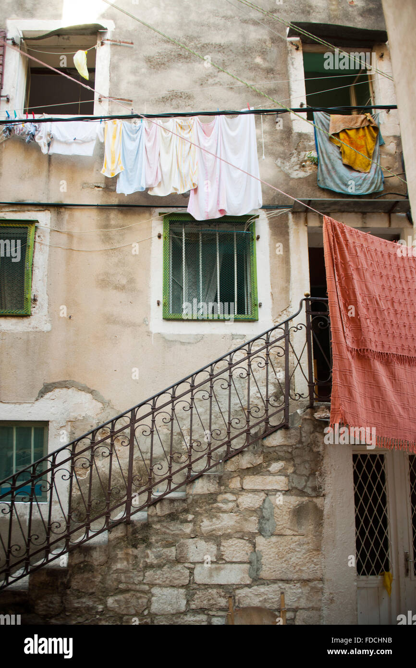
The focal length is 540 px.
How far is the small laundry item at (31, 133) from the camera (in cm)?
795.3
